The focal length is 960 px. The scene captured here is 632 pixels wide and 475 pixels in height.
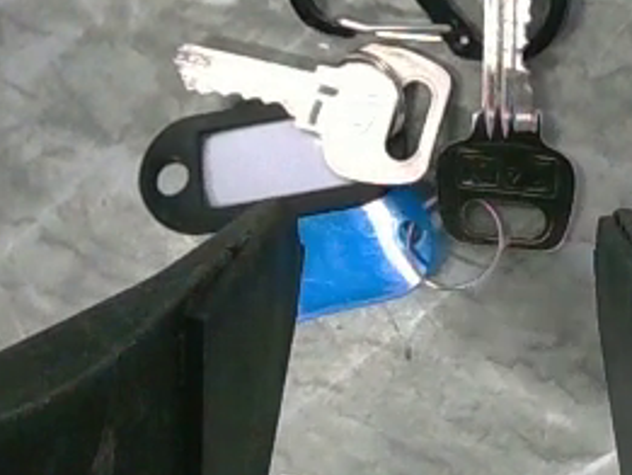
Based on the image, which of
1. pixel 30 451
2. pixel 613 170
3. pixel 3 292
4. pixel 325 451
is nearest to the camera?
pixel 30 451

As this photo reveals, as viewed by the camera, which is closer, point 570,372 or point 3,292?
point 570,372

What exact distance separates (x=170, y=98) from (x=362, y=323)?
0.058 m

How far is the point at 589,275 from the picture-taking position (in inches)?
6.46

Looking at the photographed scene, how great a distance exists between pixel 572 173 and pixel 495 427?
0.050 metres

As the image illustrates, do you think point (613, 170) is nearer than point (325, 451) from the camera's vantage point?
Yes

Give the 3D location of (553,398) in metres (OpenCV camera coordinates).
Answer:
(0.043, 0.029, 0.172)

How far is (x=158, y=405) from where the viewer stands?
88 mm

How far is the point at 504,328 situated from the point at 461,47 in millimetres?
51

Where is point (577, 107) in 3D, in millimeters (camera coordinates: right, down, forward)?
(45, -22, 159)

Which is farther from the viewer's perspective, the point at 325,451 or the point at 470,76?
the point at 325,451

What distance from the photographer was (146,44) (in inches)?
7.54

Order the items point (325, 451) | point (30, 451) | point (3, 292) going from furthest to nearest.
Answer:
point (3, 292)
point (325, 451)
point (30, 451)

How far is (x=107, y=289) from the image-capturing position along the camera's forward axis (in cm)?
20.7

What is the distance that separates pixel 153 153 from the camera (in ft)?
0.591

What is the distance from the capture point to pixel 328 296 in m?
0.179

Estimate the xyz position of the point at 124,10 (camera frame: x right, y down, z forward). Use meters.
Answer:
(-0.037, -0.045, 0.192)

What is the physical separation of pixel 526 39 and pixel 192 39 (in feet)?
0.219

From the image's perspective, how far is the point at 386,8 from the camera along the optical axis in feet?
0.556

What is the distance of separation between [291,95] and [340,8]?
0.018 metres

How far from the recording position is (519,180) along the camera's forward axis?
16.2 centimetres

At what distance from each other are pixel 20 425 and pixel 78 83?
0.140 meters

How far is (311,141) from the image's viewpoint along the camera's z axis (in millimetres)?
173
